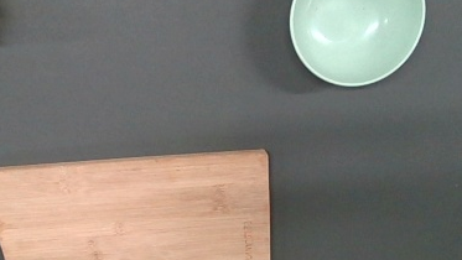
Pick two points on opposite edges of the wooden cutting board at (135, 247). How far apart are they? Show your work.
Actual size ≈ 32.4 cm
Endpoints: (4, 256), (268, 239)
Apparent size = √((268 - 4)² + (256 - 239)²) = 265 px
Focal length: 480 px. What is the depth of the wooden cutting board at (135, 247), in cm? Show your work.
Depth = focal length × actual size / apparent size = 480 × 32.4 / 265 = 58.7 cm
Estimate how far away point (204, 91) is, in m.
0.55
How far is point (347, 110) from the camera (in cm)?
55.2
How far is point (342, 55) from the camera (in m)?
0.52
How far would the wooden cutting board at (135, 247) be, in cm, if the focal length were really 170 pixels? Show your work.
Depth = focal length × actual size / apparent size = 170 × 32.4 / 265 = 20.8 cm
